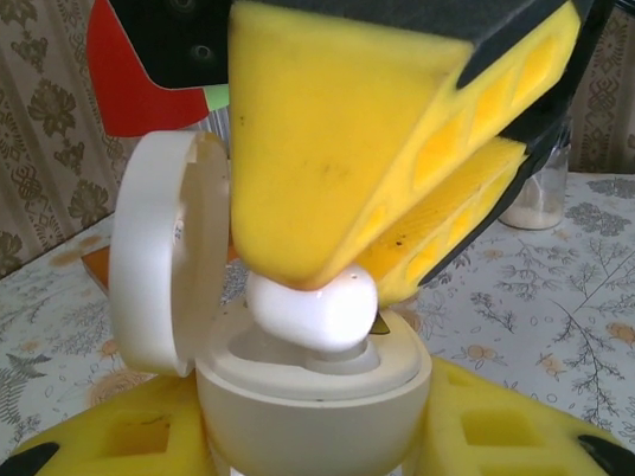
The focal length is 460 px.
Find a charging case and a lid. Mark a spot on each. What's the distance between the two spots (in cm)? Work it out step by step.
Charging case: pixel (297, 424), depth ≈ 6.0 cm
Lid: pixel (168, 244), depth ≈ 5.8 cm
Gap across the image ≈ 2.9 cm
Depth gap = 6.0 - 5.8 = 0.2 cm
Straight-line distance = sqrt(gap across the image^2 + depth gap^2) = sqrt(2.9^2 + 0.2^2) = 2.9 cm
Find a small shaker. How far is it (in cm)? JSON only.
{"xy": [537, 208], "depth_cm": 46.2}
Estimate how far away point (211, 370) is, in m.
0.068
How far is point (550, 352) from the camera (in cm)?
32.3
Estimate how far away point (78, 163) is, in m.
0.624
